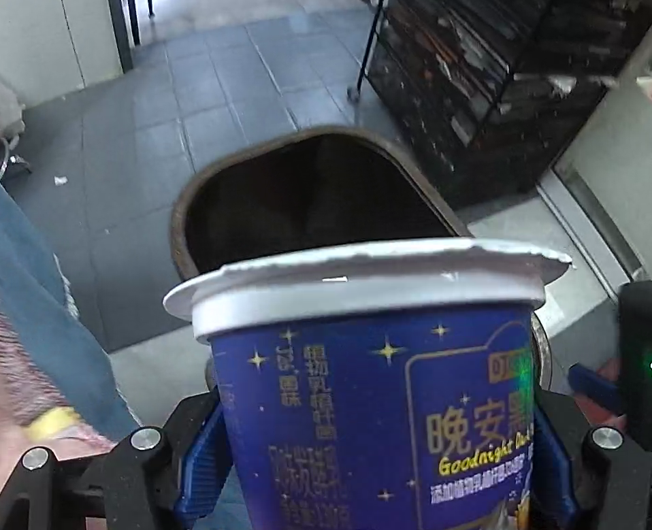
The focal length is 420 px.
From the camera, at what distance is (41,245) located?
1.485 feet

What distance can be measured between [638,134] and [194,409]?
1.09 metres

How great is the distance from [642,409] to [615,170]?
104.3cm

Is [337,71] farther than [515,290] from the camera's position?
Yes

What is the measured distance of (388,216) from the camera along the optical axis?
0.39m

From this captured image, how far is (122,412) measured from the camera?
36.4 cm

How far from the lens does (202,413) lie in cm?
9.8

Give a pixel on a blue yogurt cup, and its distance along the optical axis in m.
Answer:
[378,424], 0.063 m

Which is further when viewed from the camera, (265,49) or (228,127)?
(265,49)

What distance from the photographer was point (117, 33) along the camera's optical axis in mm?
1005

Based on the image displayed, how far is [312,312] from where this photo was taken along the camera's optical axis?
0.219 ft

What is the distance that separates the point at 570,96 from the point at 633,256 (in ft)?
1.62

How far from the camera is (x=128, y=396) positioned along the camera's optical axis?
0.72 metres

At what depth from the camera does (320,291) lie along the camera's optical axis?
0.219 feet

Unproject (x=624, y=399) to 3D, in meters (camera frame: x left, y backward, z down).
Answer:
(-0.097, -0.107, 0.046)

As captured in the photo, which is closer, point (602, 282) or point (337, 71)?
point (602, 282)

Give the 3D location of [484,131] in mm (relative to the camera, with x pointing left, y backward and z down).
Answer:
(-302, -734, -257)

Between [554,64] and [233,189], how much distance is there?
61.9 cm
